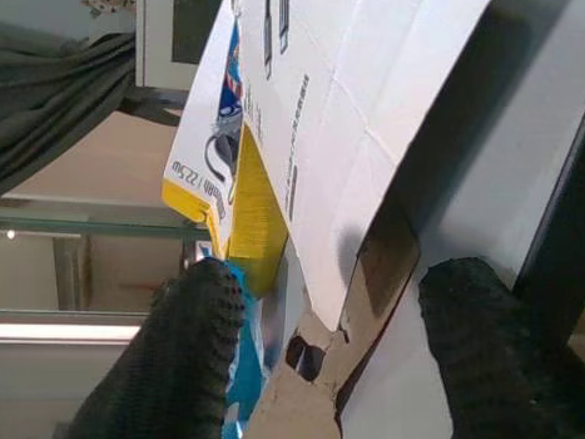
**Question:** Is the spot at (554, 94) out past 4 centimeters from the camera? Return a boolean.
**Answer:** True

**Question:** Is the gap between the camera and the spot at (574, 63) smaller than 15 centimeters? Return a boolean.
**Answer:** True

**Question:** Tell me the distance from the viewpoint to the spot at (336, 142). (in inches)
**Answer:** 4.5 inches.

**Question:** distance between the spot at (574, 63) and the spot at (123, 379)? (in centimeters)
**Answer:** 8.3 centimeters.

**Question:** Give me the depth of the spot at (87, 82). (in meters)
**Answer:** 1.238 meters.

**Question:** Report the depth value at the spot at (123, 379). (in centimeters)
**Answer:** 6.6 centimeters.

